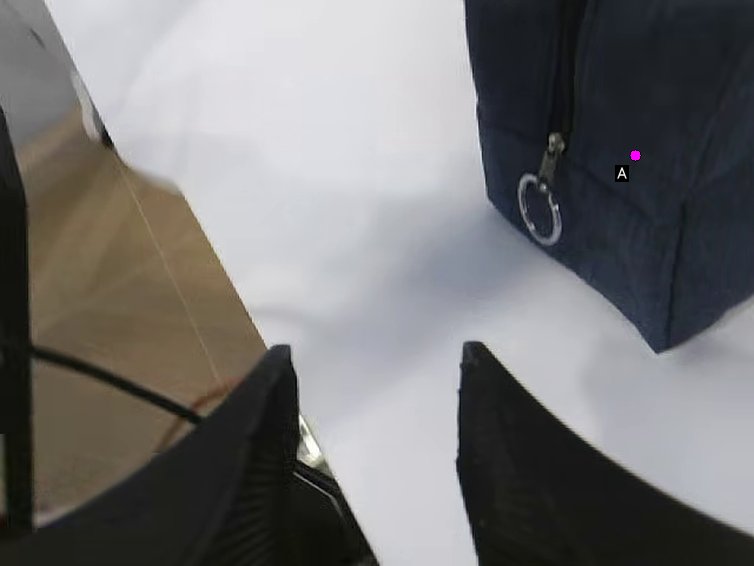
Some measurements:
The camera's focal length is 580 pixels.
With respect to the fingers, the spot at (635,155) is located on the right.
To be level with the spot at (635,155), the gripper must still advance 8.7 centimetres.
